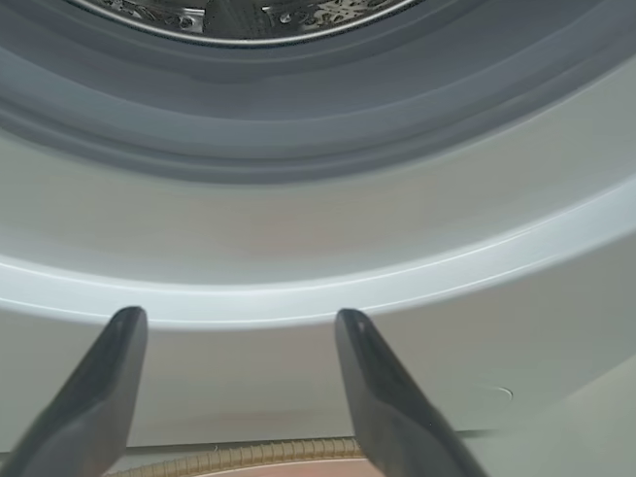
Operator: Taking depth into account, what's the distance between the spot at pixel (186, 378) and the spot at pixel (420, 254)?
Robot: Around 12.7 centimetres.
Operator: What's the depth to the spot at pixel (611, 236)?
Robot: Around 19.5 centimetres.
Operator: Pick the farther one: the spot at pixel (332, 430) or the spot at pixel (189, 268).
Robot: The spot at pixel (332, 430).
